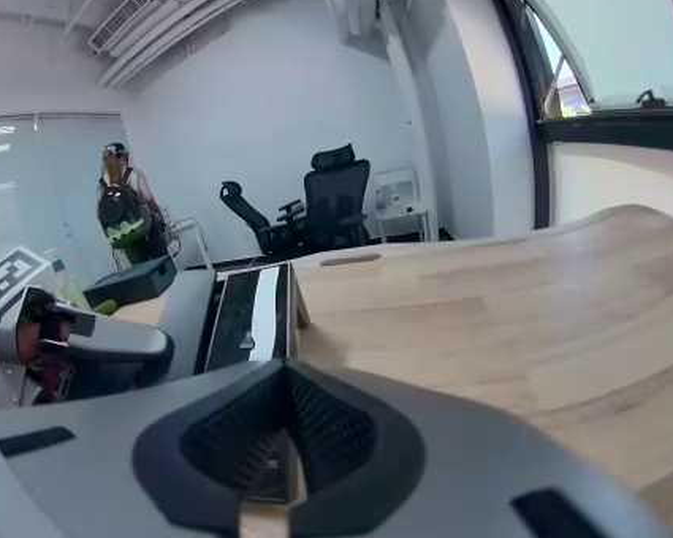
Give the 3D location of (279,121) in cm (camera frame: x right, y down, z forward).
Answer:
(-48.5, -137.9, 192.6)

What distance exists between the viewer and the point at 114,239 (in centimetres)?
106.1

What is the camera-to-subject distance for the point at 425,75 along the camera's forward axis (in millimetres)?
1438

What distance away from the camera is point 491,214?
1.129 m

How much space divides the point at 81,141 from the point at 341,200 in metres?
2.701

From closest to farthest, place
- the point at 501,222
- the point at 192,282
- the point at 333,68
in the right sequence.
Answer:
the point at 192,282, the point at 501,222, the point at 333,68

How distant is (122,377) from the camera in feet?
0.433

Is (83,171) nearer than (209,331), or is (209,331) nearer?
(209,331)

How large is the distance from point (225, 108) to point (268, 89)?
491 millimetres

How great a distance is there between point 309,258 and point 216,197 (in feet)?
7.565

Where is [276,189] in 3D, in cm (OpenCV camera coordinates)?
(-57.7, -79.0, 221.2)

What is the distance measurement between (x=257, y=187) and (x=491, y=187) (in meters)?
1.982

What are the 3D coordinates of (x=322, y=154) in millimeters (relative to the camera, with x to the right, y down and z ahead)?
(-80, -815, 1591)

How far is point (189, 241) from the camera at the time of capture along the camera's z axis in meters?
2.416

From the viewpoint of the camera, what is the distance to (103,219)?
101.6 centimetres

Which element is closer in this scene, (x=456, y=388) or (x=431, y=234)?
(x=456, y=388)

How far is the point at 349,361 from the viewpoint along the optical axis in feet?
0.754

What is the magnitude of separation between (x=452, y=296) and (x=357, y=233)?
94.2 centimetres

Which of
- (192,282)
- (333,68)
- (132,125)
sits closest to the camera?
(192,282)

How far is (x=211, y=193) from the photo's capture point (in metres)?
2.284

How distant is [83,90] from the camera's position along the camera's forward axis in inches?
47.56

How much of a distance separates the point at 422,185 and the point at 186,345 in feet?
6.123

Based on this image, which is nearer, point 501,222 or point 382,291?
point 382,291
